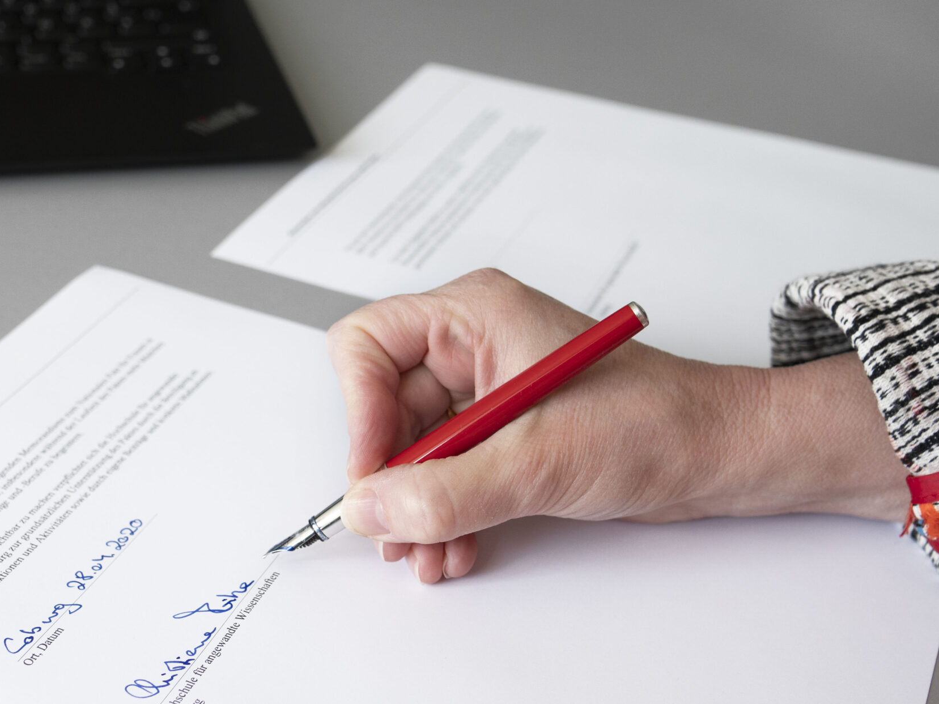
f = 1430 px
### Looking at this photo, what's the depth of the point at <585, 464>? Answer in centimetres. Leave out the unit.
40.7

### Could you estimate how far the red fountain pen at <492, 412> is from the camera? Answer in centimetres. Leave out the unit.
40.3

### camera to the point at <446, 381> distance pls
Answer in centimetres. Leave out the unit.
45.5

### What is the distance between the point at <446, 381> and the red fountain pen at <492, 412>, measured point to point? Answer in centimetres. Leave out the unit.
5.3

